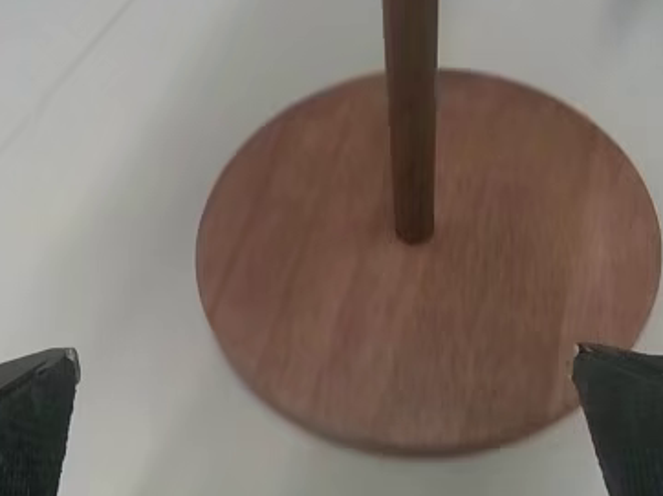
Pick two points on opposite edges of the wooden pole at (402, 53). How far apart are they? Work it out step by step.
Actual span ≈ 1.2 cm
Opposite edges: (385, 53), (436, 53)
Apparent span = 436 - 385 = 51 px
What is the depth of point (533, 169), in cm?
22.3
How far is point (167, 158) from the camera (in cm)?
26.8
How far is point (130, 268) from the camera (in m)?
0.247
